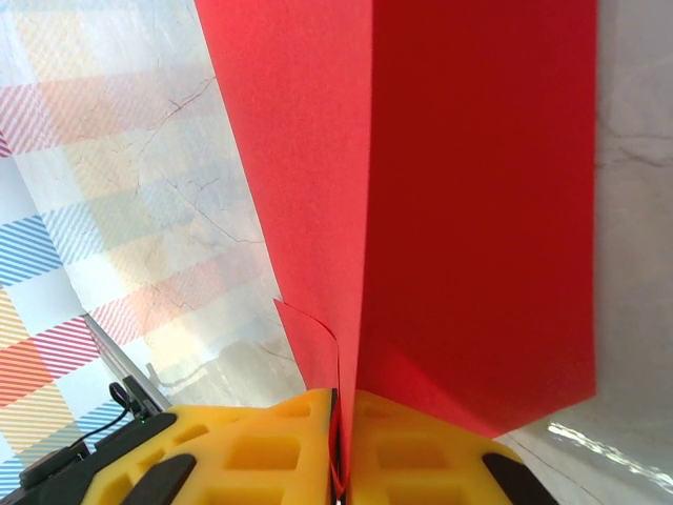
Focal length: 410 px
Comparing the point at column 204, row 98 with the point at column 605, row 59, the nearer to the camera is the point at column 605, row 59.
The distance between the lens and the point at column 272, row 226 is 12.8 cm.
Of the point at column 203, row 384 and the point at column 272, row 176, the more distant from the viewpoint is the point at column 203, row 384.
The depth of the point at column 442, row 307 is 8.4 cm.
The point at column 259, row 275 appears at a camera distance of 15.0 cm.
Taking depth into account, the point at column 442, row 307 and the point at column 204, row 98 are 9.8 cm apart.
